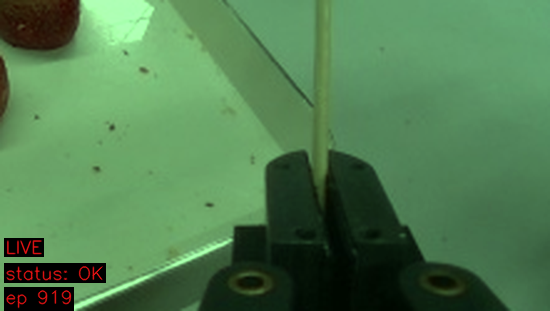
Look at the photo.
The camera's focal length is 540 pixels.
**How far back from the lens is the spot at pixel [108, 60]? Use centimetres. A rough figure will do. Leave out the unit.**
19

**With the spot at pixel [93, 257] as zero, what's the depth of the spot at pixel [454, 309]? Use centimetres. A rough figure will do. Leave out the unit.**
-8

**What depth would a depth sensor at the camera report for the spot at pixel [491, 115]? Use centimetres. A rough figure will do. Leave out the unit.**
25

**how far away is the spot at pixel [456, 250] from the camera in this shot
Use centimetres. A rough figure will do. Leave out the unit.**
19

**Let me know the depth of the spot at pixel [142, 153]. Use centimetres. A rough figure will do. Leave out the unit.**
17

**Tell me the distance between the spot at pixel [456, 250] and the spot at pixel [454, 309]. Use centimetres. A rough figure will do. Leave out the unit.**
13

